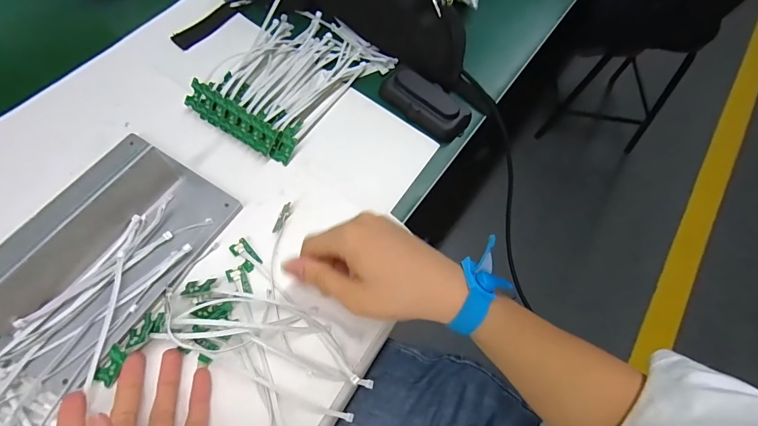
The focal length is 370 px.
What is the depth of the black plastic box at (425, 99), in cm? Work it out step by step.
Edge pixels: (386, 77), (463, 132)
Actual span ~ 10.9 cm
Span in the image = sqrt((463 - 386)**2 + (132 - 77)**2) = 95 px
Distance = focal length * actual span / span in the image = 370 * 10.9 / 95 = 42.5 cm
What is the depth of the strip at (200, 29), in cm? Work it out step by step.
Edge pixels: (176, 45), (237, 8)
Actual span ~ 8.8 cm
Span in the image = sqrt((237 - 176)**2 + (45 - 8)**2) = 71 px
Distance = focal length * actual span / span in the image = 370 * 8.8 / 71 = 45.9 cm
